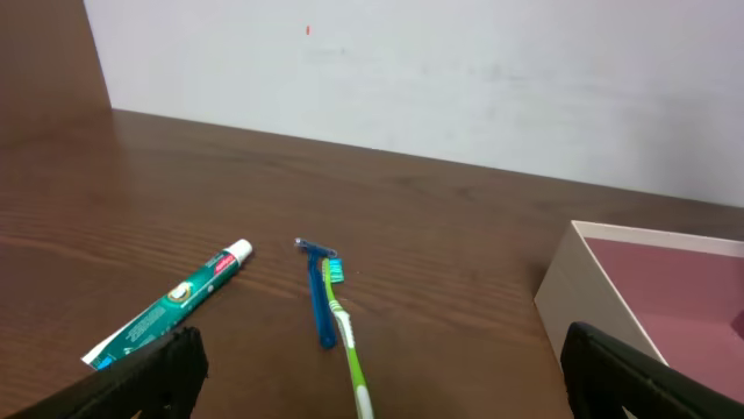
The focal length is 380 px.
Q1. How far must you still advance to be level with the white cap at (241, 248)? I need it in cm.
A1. 22.4 centimetres forward.

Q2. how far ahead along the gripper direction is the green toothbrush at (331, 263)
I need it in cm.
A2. Close to 22.9 centimetres.

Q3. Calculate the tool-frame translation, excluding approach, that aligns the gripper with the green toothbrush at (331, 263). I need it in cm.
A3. To center the green toothbrush at (331, 263) on the tool axis, the gripper moves 4.0 centimetres to the left and 13.1 centimetres down.

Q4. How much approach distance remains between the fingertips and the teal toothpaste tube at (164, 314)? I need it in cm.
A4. Estimated 14.7 centimetres.

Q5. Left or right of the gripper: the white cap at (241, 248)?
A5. Left for the white cap at (241, 248).

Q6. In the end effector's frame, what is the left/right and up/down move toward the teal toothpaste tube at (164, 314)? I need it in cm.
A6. You'd move 15.8 centimetres to the left and 12.2 centimetres down.

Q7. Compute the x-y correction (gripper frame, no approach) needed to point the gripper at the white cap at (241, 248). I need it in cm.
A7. In the tool frame, pointing the fingers straight at the white cap at (241, 248) calls for a shift of 12.2 centimetres to the left and 11.2 centimetres down.

